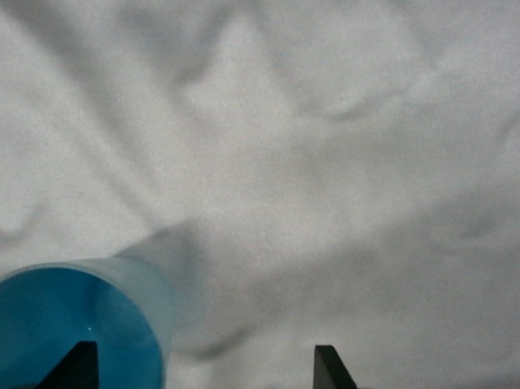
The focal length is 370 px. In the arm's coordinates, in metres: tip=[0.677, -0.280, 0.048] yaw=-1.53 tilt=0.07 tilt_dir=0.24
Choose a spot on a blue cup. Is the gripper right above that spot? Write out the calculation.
Blue cup: at (113, 302)
Spot straight below the gripper: (212, 330)
Gap right in the image ≈ -0.056 m
Gap up in the image ≈ 0.016 m
Image right, in the arm's axes = (cos(yaw), sin(yaw)) = (cos(-1.53), sin(-1.53)) = (0.041, -0.999)
Image up, in the arm's axes = (-sin(yaw), cos(yaw)) = (0.999, 0.041)
Move = gap right * image right + gap up * image up = -0.056 * (0.041, -0.999) + 0.016 * (0.999, 0.041) = (0.014, 0.057) m
Target = tip + move = (0.677, -0.280) + (0.014, 0.057) = (0.691, -0.223) m
Distance to move = sqrt(0.014^2 + 0.057^2) = 0.059 m
Lined up (within 0.02 m)? 0.059 >= 0.02, so no
